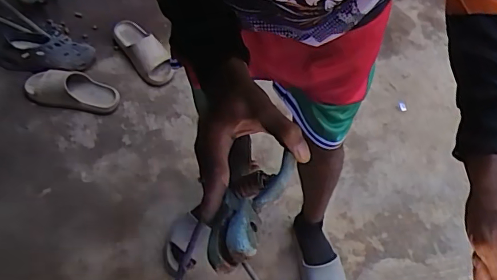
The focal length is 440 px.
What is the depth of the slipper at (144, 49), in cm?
156.3
